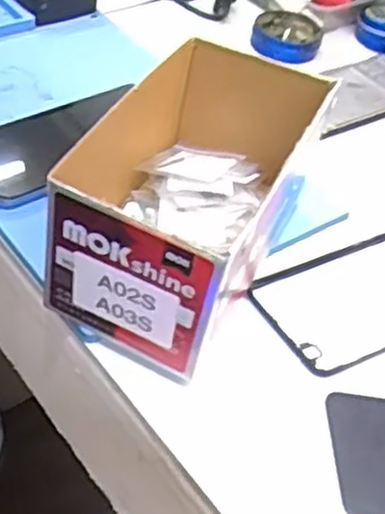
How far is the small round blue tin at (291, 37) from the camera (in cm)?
65.7
